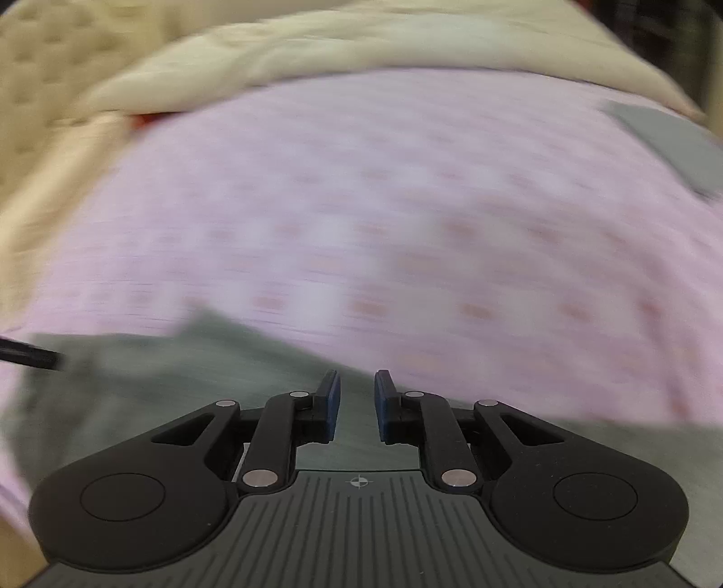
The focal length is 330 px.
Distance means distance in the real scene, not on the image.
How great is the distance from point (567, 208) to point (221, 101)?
0.685 m

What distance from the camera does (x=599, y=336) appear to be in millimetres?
200

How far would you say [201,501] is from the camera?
1.87 inches

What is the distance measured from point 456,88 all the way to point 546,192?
0.310m

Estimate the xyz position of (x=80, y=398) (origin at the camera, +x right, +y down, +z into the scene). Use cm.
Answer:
(-25.8, 8.7, 22.4)

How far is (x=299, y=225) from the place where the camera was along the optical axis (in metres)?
0.308

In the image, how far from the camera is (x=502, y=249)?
25.7 cm

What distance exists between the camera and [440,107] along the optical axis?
16.85 inches

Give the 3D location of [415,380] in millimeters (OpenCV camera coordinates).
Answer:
(35, 47, 207)

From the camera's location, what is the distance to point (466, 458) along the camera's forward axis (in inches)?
2.48

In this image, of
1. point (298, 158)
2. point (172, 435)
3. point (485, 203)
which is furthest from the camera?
point (298, 158)

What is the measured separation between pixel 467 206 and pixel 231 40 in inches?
38.06

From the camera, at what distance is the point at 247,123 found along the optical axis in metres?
0.495

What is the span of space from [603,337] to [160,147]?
2.442ft

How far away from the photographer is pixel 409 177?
1.082 ft

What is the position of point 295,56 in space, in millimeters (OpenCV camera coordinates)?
(-136, -528, 566)

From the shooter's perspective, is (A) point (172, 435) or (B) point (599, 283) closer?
(A) point (172, 435)

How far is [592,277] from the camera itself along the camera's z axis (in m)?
0.229

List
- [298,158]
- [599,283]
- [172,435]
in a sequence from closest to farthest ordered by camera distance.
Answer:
[172,435], [599,283], [298,158]

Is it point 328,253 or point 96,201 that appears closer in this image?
point 328,253

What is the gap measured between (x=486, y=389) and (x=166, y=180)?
50.6cm

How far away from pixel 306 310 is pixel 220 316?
73mm

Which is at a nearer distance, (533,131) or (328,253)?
(328,253)
